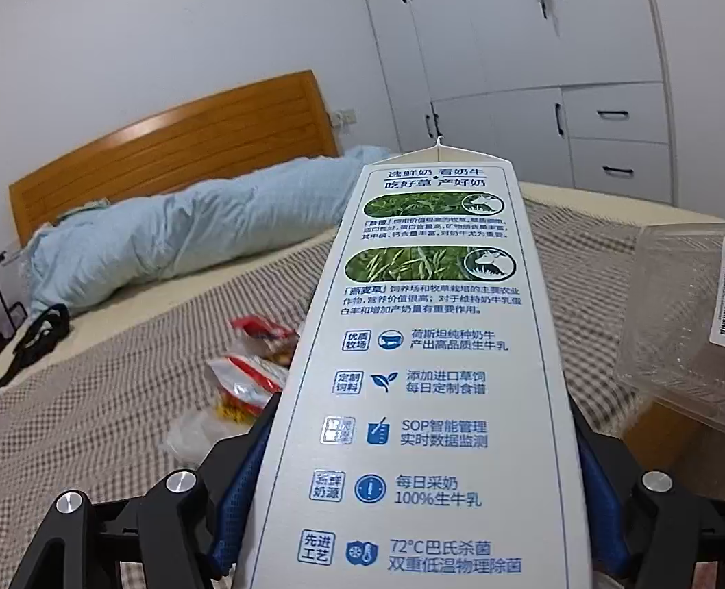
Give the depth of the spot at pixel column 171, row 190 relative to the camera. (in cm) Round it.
Somewhere near 189 centimetres.

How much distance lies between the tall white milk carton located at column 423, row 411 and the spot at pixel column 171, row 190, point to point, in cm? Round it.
That's roughly 210 centimetres.

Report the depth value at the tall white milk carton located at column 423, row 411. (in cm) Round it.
It's roughly 9 centimetres from the lens.

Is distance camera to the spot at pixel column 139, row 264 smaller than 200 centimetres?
Yes

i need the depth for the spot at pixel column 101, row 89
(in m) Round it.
About 1.65 metres.

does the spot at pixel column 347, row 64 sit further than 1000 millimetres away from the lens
Yes

